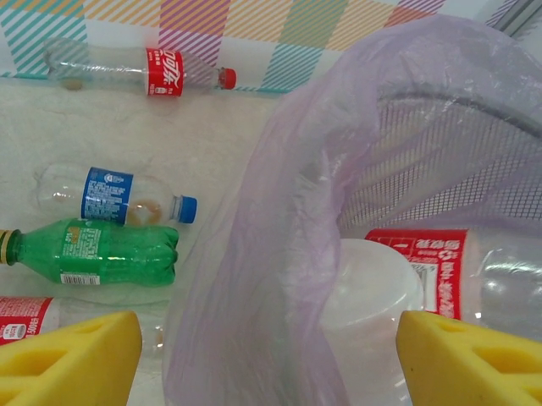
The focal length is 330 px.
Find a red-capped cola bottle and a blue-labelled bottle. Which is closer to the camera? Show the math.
Red-capped cola bottle: pixel (140, 72), depth: about 44.2 cm
Blue-labelled bottle: pixel (114, 196), depth: about 32.6 cm
Compare the depths: 32.6 < 44.2
Answer: blue-labelled bottle
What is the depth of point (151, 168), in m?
0.418
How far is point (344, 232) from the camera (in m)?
0.282
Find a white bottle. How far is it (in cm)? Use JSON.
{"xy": [373, 288], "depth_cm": 10.9}
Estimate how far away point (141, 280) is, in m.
0.318
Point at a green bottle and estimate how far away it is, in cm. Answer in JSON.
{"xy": [93, 252], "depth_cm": 29.0}
